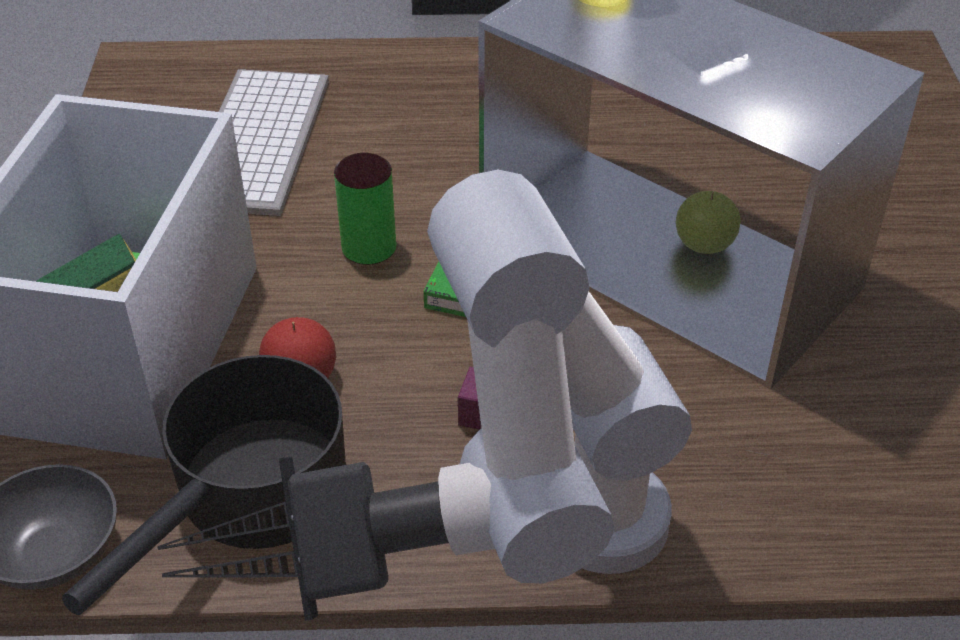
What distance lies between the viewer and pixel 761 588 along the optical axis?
119.1 centimetres

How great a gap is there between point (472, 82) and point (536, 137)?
0.934 ft

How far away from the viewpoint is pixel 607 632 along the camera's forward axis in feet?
7.337

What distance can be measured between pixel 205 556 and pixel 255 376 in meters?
0.188

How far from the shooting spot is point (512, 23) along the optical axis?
53.41 inches

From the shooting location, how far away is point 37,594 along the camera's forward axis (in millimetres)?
1187

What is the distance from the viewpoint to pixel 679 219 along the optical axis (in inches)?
58.97

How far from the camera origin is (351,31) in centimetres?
367.0

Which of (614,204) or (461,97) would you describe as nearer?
(614,204)

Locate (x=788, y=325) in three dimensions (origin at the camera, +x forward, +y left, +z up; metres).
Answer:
(1.316, -0.318, -0.006)

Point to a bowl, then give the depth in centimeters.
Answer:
(53,525), 123.9 centimeters

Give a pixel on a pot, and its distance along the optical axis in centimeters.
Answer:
(233, 448), 130.9 centimeters

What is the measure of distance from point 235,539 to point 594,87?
879mm

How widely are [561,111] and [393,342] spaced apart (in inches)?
14.67

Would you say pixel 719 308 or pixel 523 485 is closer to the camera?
pixel 523 485

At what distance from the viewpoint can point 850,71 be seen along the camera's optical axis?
128.9cm

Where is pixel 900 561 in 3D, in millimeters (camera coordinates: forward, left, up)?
(1213, -399, -229)

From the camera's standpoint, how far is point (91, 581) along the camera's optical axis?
3.454ft

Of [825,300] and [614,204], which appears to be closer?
[825,300]
